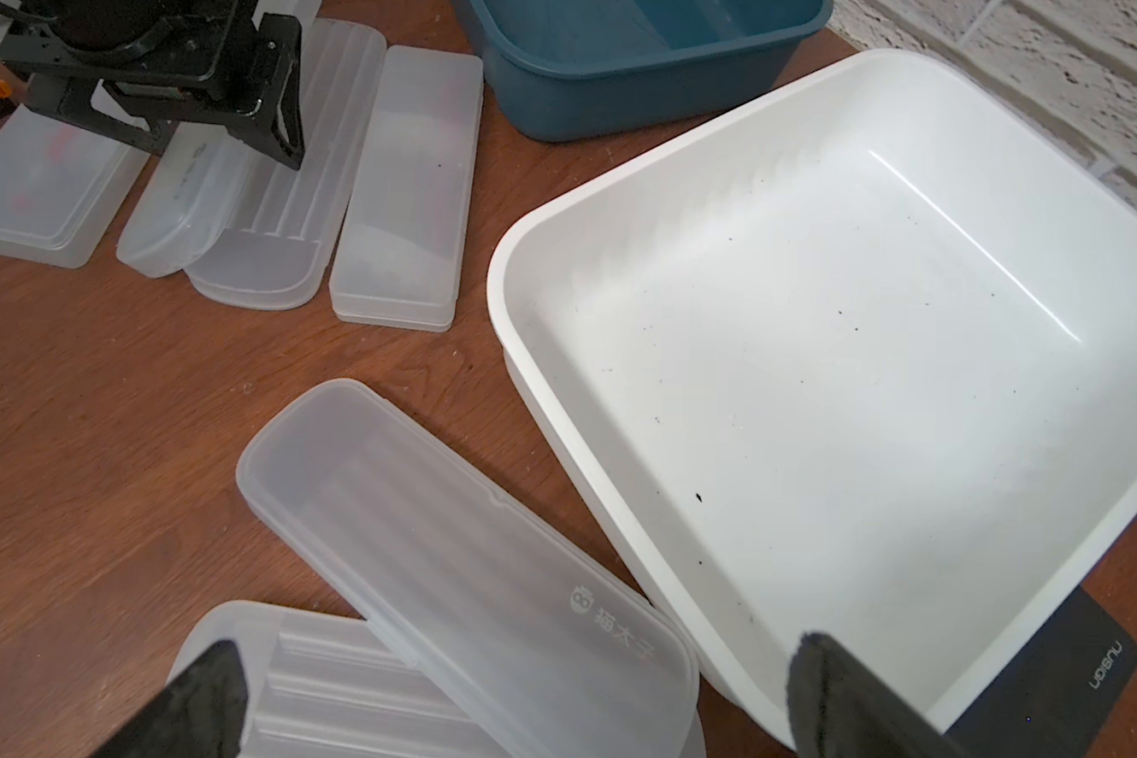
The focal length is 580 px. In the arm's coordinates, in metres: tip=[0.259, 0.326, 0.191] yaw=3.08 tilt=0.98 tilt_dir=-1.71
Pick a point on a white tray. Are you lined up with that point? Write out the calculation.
White tray: at (874, 365)
Spot straight below the gripper: (482, 684)
Offset right in the image ≈ 0.220 m
Offset up in the image ≈ 0.153 m
Image right, in the arm's axes = (cos(yaw), sin(yaw)) = (cos(3.08), sin(3.08)) = (-0.998, 0.062)
Image up, in the arm's axes = (-sin(yaw), cos(yaw)) = (-0.062, -0.998)
Move = offset right · image right + offset up · image up = 0.220 · (-0.998, 0.062) + 0.153 · (-0.062, -0.998) = (-0.229, -0.139) m
Goal = tip + move = (0.259, 0.326) + (-0.229, -0.139) = (0.030, 0.187) m
Length of the move = √((-0.229)² + (-0.139)²) = 0.268 m
Lined up (within 0.02 m)? 0.268 ≥ 0.02, so no
